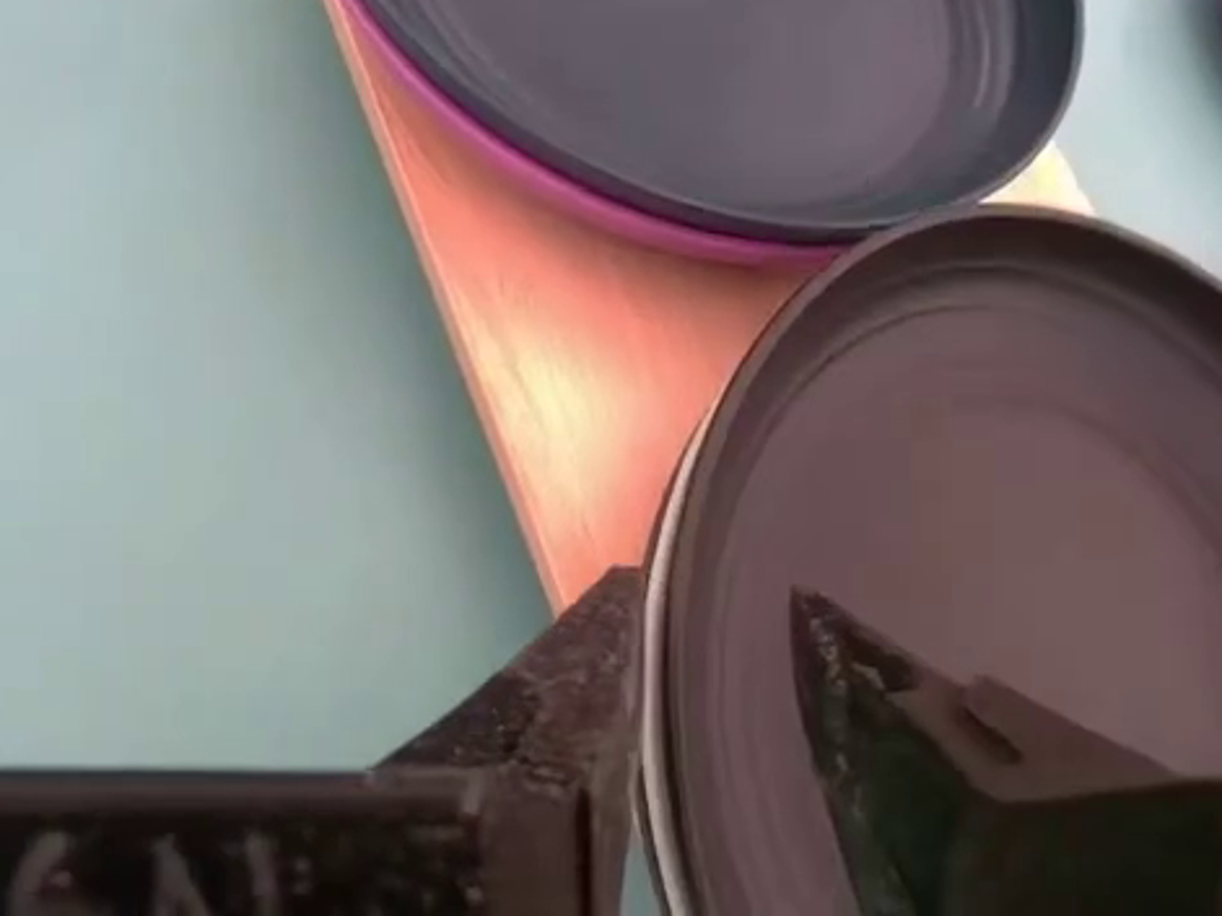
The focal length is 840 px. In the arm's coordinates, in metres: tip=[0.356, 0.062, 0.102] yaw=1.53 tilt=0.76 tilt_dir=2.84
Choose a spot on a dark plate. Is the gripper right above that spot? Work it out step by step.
Dark plate: pixel (790, 112)
Going straight down, the gripper lands at: (674, 614)
Offset right in the picture ≈ 0.040 m
Offset up in the picture ≈ 0.127 m
Picture right, in the arm's axes = (cos(yaw), sin(yaw)) = (cos(1.53), sin(1.53)) = (0.041, 0.999)
Picture up, in the arm's axes = (-sin(yaw), cos(yaw)) = (-0.999, 0.041)
Move = offset right × picture right + offset up × picture up = 0.040 × (0.041, 0.999) + 0.127 × (-0.999, 0.041) = (-0.125, 0.045) m
New position = tip + move = (0.356, 0.062) + (-0.125, 0.045) = (0.231, 0.107) m
Distance to move = √((-0.125)² + 0.045²) = 0.133 m
Lined up (within 0.02 m)? 0.133 ≥ 0.02, so no
